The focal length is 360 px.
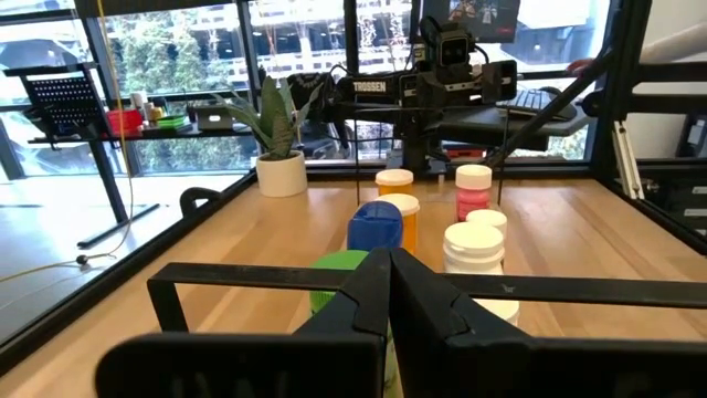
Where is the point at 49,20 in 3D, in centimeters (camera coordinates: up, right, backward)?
(148.1, -250.4, -288.6)

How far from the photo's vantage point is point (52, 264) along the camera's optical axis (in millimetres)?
2127

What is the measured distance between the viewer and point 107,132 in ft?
7.038

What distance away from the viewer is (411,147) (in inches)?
29.61

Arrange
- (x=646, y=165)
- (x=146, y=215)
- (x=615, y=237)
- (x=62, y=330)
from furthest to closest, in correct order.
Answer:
(x=146, y=215) > (x=646, y=165) > (x=615, y=237) > (x=62, y=330)

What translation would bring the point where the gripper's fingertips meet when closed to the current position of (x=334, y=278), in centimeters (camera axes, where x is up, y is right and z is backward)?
(-1.0, -1.9, -2.7)

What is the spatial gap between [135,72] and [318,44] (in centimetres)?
162.1

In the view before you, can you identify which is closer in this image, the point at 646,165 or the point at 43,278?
the point at 646,165

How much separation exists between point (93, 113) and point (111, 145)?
0.676 meters

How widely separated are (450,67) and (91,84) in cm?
227.3

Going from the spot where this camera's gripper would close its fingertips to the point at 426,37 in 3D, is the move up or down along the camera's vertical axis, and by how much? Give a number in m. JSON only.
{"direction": "up", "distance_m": 0.306}

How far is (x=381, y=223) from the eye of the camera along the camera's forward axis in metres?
0.258

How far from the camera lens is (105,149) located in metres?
2.450

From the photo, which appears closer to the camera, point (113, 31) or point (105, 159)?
point (105, 159)

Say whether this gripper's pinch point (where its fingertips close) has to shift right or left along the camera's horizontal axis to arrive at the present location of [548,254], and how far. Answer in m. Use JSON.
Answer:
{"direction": "right", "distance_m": 0.218}

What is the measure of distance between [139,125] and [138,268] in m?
2.254

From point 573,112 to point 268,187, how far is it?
0.752 m

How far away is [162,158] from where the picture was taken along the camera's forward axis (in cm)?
338.1

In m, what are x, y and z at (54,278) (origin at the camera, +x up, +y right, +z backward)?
(-0.440, -1.758, -2.059)

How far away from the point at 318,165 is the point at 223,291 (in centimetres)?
47.1

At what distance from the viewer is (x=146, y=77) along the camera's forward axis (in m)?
3.049

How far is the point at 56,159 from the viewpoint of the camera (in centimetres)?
361.2

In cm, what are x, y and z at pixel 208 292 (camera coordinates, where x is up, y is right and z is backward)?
(-10.4, -17.2, -41.2)

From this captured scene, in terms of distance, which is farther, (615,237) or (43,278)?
(43,278)

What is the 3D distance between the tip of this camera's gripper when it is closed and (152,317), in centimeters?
36.5

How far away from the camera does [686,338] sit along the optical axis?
0.950 feet

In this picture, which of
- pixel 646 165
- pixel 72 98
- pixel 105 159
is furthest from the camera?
pixel 105 159
